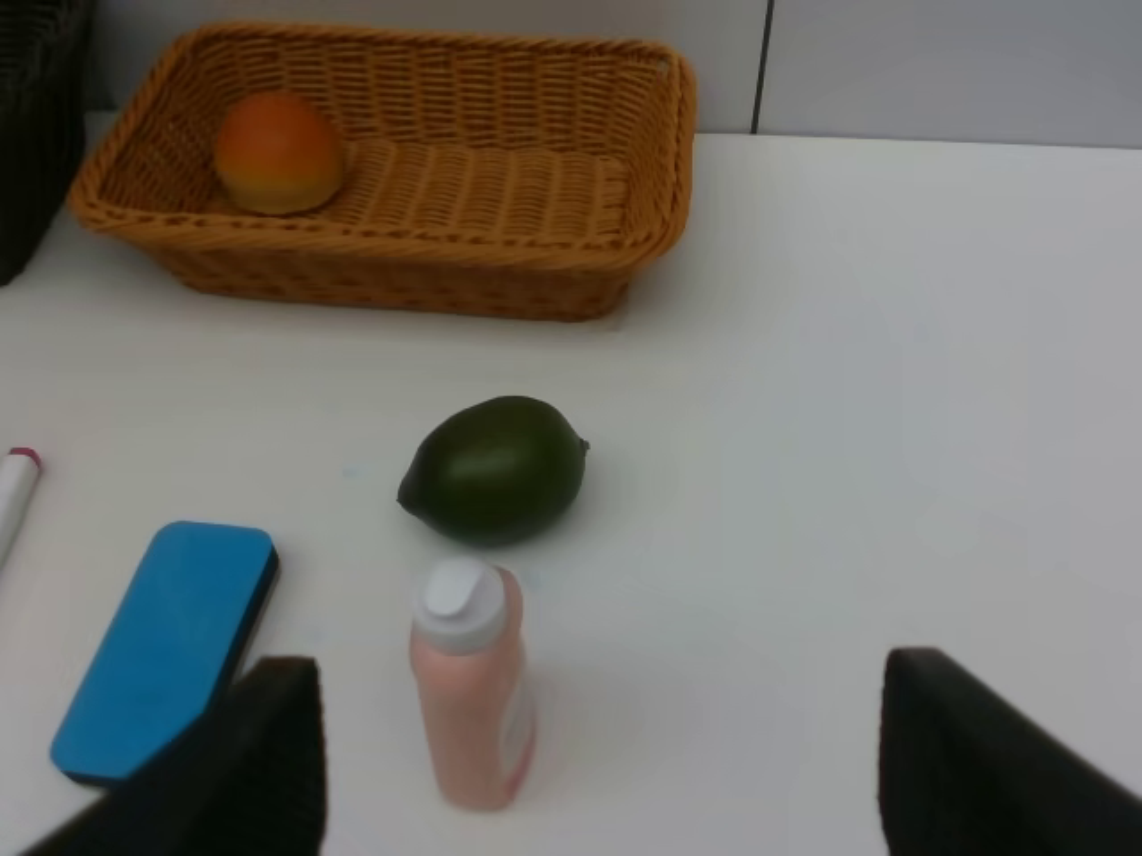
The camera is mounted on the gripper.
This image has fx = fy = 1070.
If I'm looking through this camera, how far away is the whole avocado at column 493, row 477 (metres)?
0.420

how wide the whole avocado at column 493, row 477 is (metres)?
0.064

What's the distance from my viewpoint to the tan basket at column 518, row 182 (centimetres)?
60.1

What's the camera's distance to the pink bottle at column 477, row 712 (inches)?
12.6

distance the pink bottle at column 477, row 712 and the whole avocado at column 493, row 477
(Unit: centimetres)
11.9

